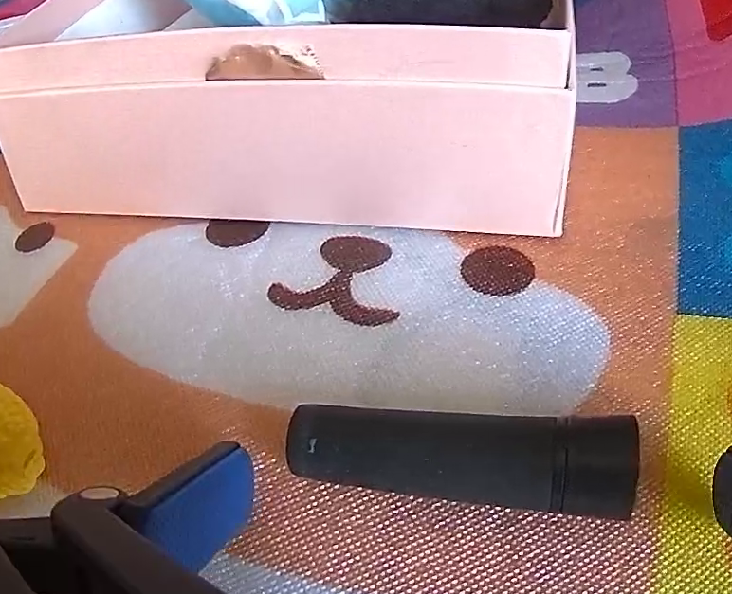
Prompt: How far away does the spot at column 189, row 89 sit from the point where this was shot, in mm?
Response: It's 203 mm away.

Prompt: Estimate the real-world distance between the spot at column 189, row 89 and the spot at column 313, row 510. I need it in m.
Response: It's about 0.127 m.

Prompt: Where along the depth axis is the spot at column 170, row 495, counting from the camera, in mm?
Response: 105 mm, roughly.

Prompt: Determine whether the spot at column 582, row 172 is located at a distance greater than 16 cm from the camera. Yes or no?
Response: Yes.

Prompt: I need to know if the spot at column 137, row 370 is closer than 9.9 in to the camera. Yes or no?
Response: Yes.

